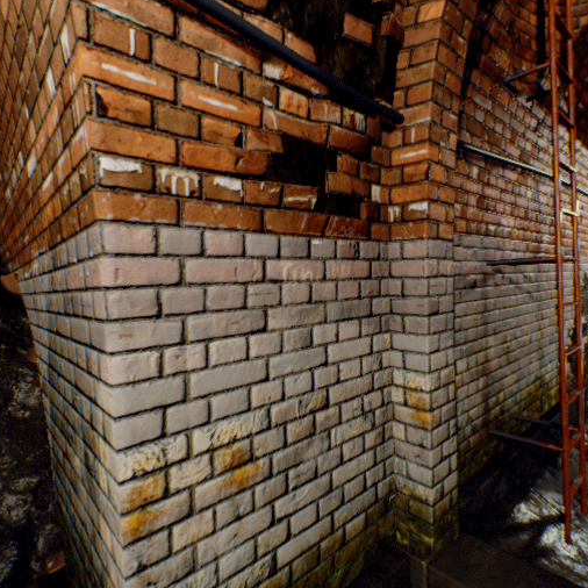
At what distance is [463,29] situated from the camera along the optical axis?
5.63 feet

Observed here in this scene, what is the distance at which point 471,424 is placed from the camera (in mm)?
2506

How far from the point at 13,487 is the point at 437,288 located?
236 centimetres

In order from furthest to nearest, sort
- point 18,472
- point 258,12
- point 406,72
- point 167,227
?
point 18,472
point 406,72
point 258,12
point 167,227

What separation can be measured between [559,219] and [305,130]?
1841mm

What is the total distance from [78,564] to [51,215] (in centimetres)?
149

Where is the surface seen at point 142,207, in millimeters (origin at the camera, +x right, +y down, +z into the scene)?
(-440, -255, 1117)

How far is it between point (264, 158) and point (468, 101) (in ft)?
5.61

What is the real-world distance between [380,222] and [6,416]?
2.18 m

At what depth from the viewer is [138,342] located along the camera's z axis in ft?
3.68

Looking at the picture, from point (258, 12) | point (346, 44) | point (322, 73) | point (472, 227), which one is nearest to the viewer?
point (258, 12)

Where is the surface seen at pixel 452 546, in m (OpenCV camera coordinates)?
(0.81, 1.29, 1.86)

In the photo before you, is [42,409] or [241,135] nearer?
[241,135]

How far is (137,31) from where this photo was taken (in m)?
1.08

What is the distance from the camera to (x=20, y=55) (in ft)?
5.18

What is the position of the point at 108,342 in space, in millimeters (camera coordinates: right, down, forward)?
(-512, 133, 1072)

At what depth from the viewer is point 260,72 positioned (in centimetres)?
134

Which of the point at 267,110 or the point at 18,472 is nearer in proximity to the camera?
the point at 267,110

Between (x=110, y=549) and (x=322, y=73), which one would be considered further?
(x=322, y=73)

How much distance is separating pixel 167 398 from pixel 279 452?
0.52 m

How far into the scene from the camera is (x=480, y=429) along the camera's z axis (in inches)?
102

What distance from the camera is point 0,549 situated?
6.24 feet

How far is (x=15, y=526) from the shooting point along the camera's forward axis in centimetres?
196
